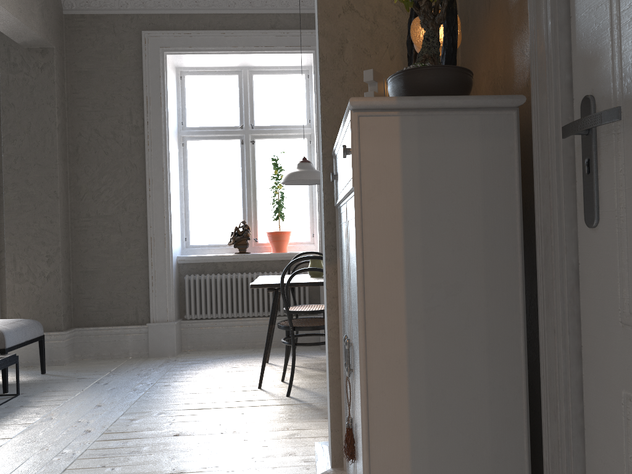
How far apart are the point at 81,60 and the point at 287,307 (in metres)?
3.20

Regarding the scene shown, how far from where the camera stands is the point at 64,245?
4.84 metres

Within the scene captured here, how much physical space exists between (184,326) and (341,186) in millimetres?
4151

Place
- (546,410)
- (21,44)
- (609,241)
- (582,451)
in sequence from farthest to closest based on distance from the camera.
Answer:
(21,44), (546,410), (582,451), (609,241)

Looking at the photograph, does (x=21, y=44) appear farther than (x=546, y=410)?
Yes

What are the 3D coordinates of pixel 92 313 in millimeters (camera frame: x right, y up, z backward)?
(-2248, -693, -4967)

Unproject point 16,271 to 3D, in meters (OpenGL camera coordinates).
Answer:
(-2.80, -0.30, -4.73)

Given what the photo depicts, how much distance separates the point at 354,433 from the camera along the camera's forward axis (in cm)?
136

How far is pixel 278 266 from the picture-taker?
530 cm

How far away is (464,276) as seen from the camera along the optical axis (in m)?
1.10

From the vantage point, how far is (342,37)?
5.72ft

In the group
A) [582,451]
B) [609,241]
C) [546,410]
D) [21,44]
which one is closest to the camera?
[609,241]

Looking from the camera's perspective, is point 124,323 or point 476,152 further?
point 124,323

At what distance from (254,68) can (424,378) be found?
4.88 m

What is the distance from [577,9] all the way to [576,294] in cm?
51

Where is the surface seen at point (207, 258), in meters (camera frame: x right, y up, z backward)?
(-1.26, -0.21, -5.20)

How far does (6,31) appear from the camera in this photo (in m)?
4.39

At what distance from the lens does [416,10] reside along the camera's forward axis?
4.11 ft

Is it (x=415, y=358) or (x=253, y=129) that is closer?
(x=415, y=358)

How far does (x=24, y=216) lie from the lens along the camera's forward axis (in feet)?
15.6

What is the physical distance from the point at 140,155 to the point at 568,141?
4.62 metres

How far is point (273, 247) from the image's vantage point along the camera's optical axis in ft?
17.4

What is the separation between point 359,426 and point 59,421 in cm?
268
